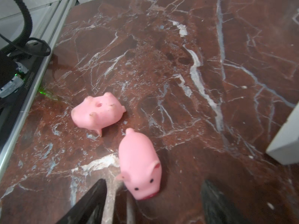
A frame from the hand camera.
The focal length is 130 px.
1. Which has the larger distance to the camera, the spot at pixel (216, 83) or the small pink rubbery toy pig near (140, 165)? Answer in a sentence.
The spot at pixel (216, 83) is the more distant one.
2. The spot at pixel (214, 141) is how far from the camera? Answer in a sentence.
I'd say 11.2 cm.
3. The spot at pixel (269, 129) nearer to the lens than the spot at pixel (153, 17)? Answer yes or no.
Yes.
